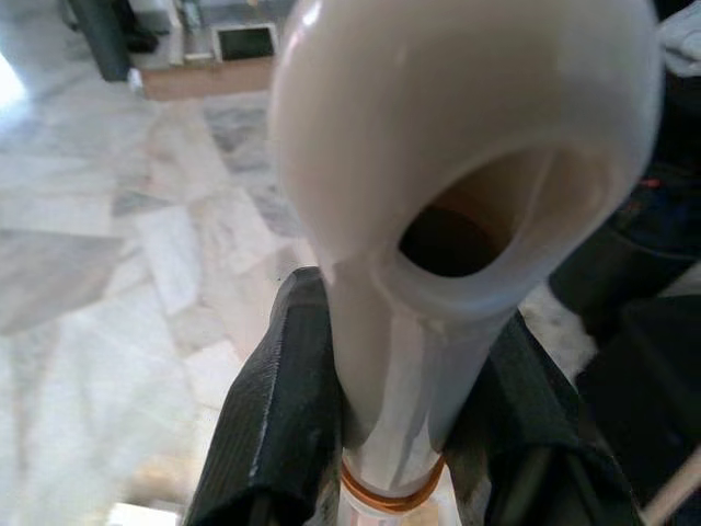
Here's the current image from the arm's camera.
Which is the more distant of the spot at [15, 397] and the spot at [469, 436]? Answer in JSON.

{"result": "spot at [15, 397]"}

Which is the more distant of the spot at [406, 137] and the spot at [541, 312]? Answer in JSON.

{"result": "spot at [541, 312]"}

Which is the more distant of the spot at [303, 98] and the spot at [294, 250]? Answer in JSON.

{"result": "spot at [294, 250]"}

